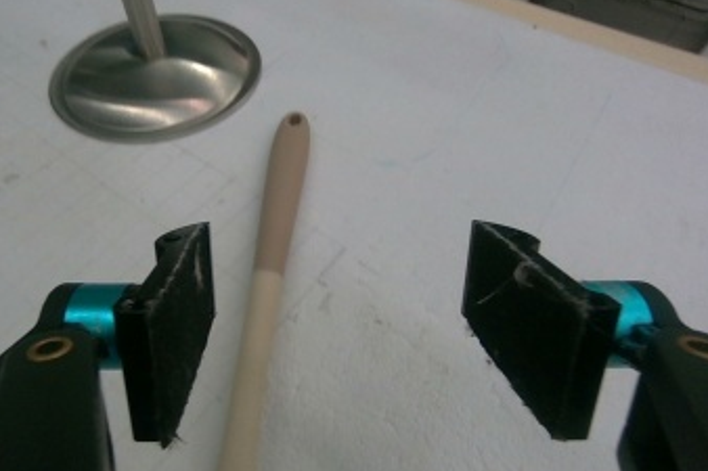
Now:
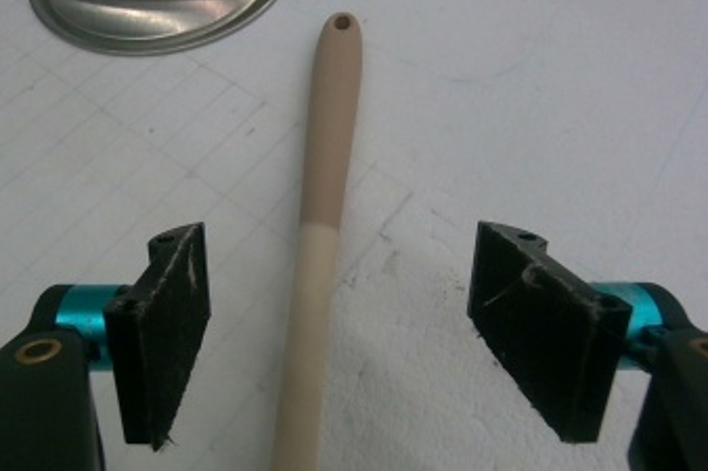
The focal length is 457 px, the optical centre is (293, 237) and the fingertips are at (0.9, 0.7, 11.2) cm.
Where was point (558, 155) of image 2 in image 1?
[459, 220]
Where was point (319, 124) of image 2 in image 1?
[272, 196]
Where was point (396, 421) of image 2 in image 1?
[324, 424]
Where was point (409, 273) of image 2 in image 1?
[339, 310]
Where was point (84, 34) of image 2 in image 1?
[92, 126]
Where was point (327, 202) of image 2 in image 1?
[276, 253]
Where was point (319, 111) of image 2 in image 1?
[273, 187]
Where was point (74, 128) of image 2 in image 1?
[80, 199]
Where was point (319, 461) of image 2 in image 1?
[262, 456]
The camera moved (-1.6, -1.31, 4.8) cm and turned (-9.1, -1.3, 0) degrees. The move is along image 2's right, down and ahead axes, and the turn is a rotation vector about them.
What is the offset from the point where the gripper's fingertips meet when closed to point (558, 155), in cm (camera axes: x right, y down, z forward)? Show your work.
Same point in image 1: (459, 220)
Lens distortion: small
With the camera's turn undone = (459, 220) rotated by (9.1, 1.3, 0) degrees = (474, 146)
Parallax in x = 474 − 558 = -84 px
Pixels from centre = 474 − 293 = 181 px
Depth = (focal length × move right − pixels from centre × move ahead) / parallax = (457 × (-1.6) − 181 × 4.8) / (-84) = (-731.2 − 868.8) / (-84) = -1600 / (-84) = 19.0 cm
Right of the camera = (x − centre x) × depth / focal length = (558 − 293) × 19.0 / 457 = 11.0 cm
Down from the camera = (y − centre y) × depth / focal length = (155 − 237) × 19.0 / 457 = -3.4 cm
From the fingertips = (right, down, depth) − fingertips = (11.0, -3.4, 19.0) − (0.9, 0.7, 11.2) = (10.1, -4.1, 7.8) cm
Is that point where the fingertips would close? no
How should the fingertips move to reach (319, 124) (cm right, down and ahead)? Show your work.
Same point in image 1: (272, 196)
Lens distortion: small
With the camera's turn undone = (272, 196) rotated by (9.1, 1.3, 0) degrees = (282, 121)
Parallax in x = 282 − 319 = -37 px
Pixels from centre = 282 − 293 = -11 px
Depth = (focal length × move right − pixels from centre × move ahead) / parallax = (457 × (-1.6) − (-11) × 4.8) / (-37) = (-731.2 − (-52.8)) / (-37) = -678.4 / (-37) = 18.3 cm
Right of the camera = (x − centre x) × depth / focal length = (319 − 293) × 18.3 / 457 = 1.0 cm
Down from the camera = (y − centre y) × depth / focal length = (124 − 237) × 18.3 / 457 = -4.5 cm
From the fingertips = (right, down, depth) − fingertips = (1.0, -4.5, 18.3) − (0.9, 0.7, 11.2) = (0.1, -5.2, 7.1) cm
Is that point where the fingertips would close? no
